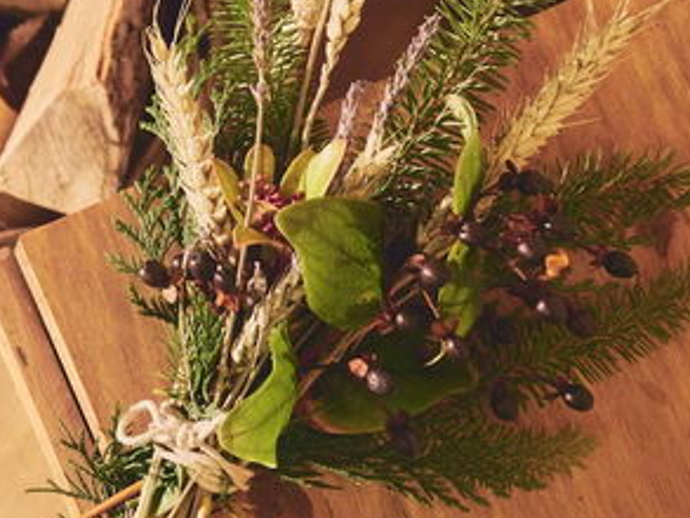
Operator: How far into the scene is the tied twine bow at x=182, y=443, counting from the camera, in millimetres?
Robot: About 701 millimetres from the camera.
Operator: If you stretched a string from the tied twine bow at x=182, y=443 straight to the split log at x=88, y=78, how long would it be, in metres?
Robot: I'd say 0.274 metres.
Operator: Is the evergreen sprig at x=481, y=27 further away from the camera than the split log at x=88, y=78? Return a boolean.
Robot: false
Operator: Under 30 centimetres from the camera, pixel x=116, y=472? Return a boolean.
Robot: false
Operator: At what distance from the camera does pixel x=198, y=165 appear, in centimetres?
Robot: It's about 68.2 centimetres away.
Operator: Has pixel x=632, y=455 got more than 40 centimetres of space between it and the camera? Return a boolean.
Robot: true
